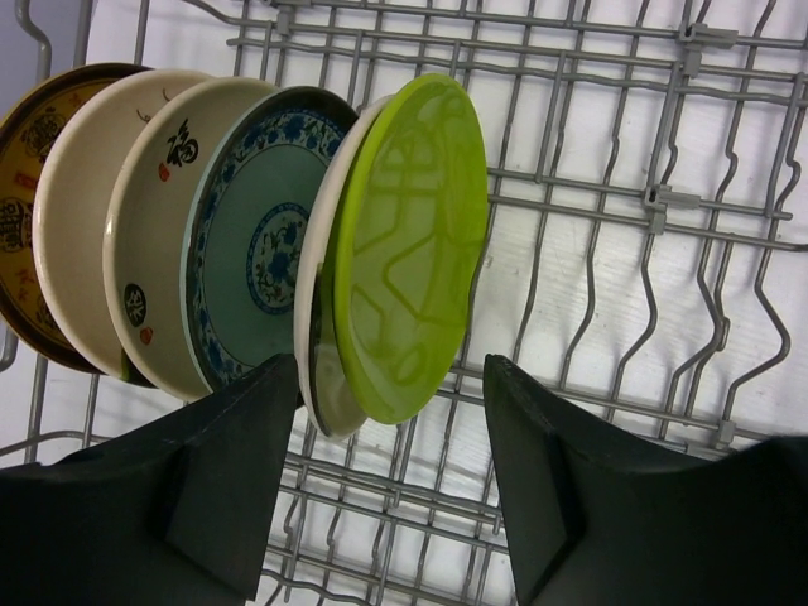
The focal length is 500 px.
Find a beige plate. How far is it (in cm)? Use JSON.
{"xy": [155, 186], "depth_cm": 18.4}
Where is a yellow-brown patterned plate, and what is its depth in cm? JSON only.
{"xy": [34, 123], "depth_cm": 19.5}
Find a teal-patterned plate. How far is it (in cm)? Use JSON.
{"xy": [256, 192], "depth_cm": 20.2}
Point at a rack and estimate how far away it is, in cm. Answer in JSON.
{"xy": [638, 278], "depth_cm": 26.8}
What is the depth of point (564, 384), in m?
0.280
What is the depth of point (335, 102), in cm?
21.2
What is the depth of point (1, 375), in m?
0.358
